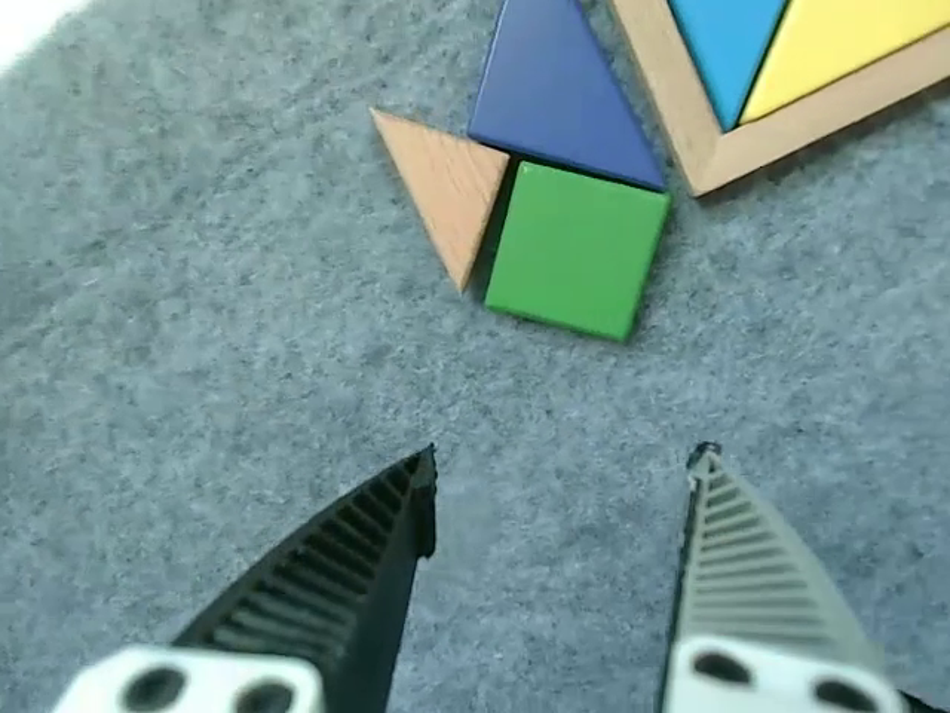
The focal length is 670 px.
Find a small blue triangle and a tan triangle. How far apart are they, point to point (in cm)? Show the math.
Small blue triangle: pixel (726, 45), depth ≈ 14.2 cm
Tan triangle: pixel (447, 180), depth ≈ 15.6 cm
Difference in the image plane ≈ 6.4 cm
Depth difference = 15.6 − 14.2 = 1.4 cm
Straight-line distance = √(difference in the image plane² + depth difference²) = √(6.4² + 1.4²) = 6.6 cm
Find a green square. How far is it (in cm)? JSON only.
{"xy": [576, 250], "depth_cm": 15.6}
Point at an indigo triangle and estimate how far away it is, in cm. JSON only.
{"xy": [557, 91], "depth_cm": 14.9}
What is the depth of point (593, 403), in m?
0.174
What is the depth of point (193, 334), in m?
0.183
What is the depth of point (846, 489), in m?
0.171
